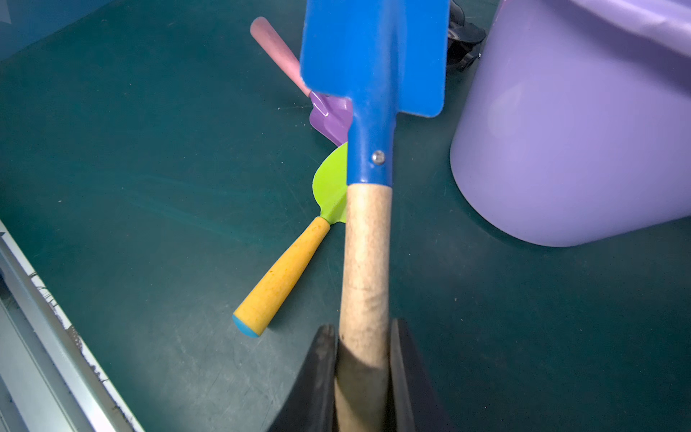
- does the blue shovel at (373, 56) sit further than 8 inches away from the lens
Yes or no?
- No
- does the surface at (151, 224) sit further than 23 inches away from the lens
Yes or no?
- No
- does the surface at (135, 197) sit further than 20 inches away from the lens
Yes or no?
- No
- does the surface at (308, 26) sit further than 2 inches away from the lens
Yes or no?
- Yes
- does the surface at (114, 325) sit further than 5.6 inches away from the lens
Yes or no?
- Yes
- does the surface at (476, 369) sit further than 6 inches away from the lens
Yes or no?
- Yes
